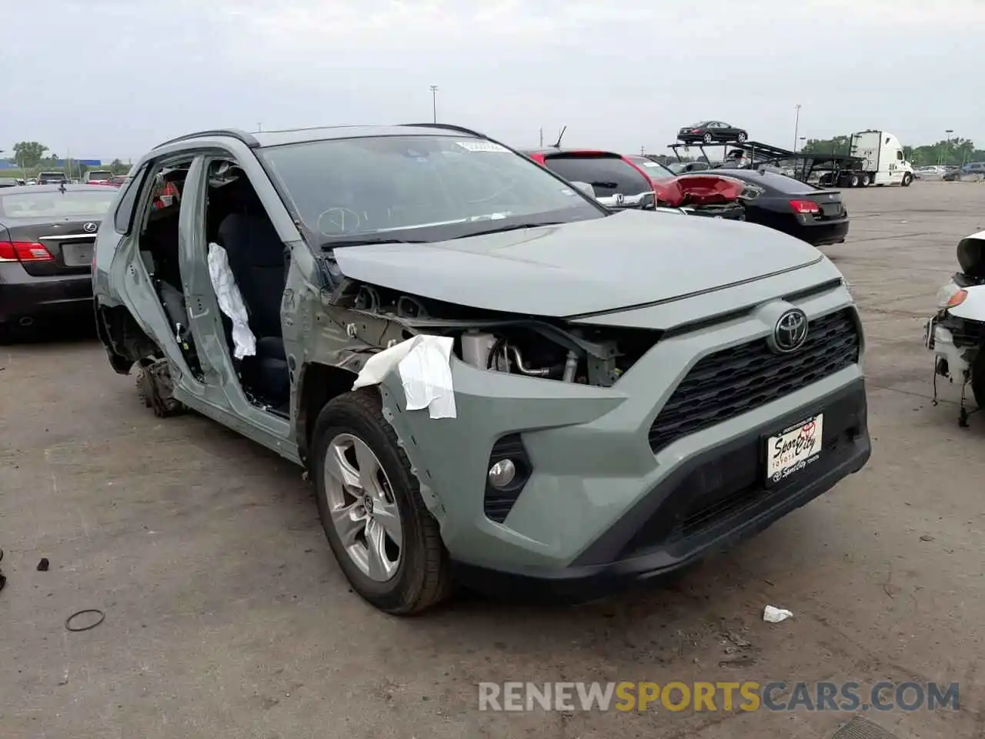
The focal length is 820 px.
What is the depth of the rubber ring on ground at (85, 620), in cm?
311.9
